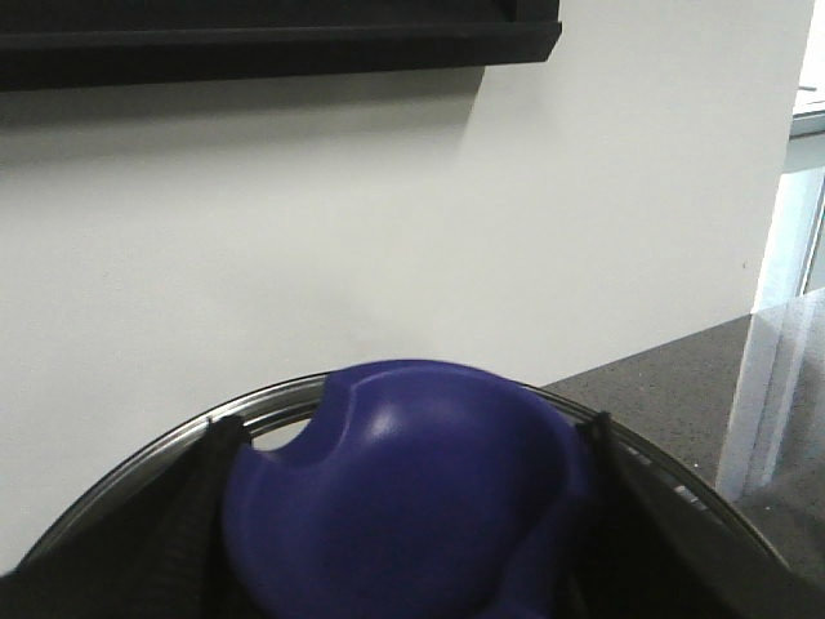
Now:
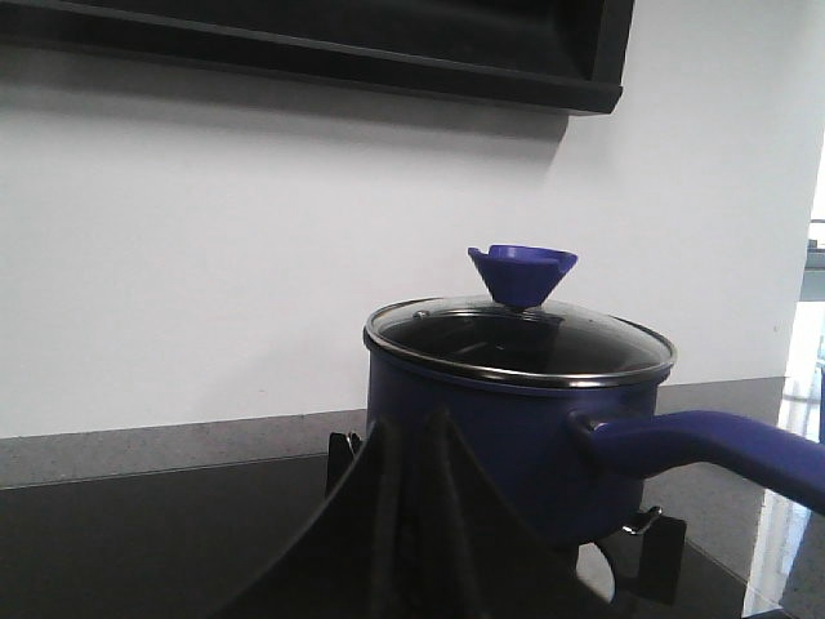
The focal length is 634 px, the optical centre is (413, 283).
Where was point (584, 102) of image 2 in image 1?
[505, 53]
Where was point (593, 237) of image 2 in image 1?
[530, 213]
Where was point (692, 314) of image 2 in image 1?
[651, 273]
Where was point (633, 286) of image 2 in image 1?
[582, 260]
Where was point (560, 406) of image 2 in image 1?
out of view
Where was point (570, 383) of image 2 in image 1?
out of view
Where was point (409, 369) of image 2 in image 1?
out of view
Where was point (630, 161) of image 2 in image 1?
[572, 104]
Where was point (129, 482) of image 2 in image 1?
out of view
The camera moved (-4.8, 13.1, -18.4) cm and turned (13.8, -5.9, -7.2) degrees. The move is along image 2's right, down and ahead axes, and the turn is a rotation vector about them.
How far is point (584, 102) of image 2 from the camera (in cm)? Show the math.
Same point in image 1: (505, 53)
Lens distortion: small
Corrected for the turn = (505, 53) rotated by (-13.8, 5.9, 7.2) degrees = (584, 228)
Disparity in y = 228 − 102 = 126 px
Pixels from centre = 228 − 283 = -55 px
Depth = (focal length × move down − pixels from centre × move ahead) / disparity = (634 × 13.1 − (-55) × (-18.4)) / 126 = (8305.4 − 1012) / 126 = 7293.4 / 126 = 57.9 cm
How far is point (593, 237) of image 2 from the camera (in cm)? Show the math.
Same point in image 1: (530, 213)
Lens distortion: small
Corrected for the turn = (530, 213) rotated by (-13.8, 5.9, 7.2) degrees = (598, 386)
Disparity in y = 386 − 237 = 149 px
Pixels from centre = 386 − 283 = 103 px
Depth = (focal length × move down − pixels from centre × move ahead) / disparity = (634 × 13.1 − 103 × (-18.4)) / 149 = (8305.4 − (-1895.2)) / 149 = 10200.6 / 149 = 68.5 cm
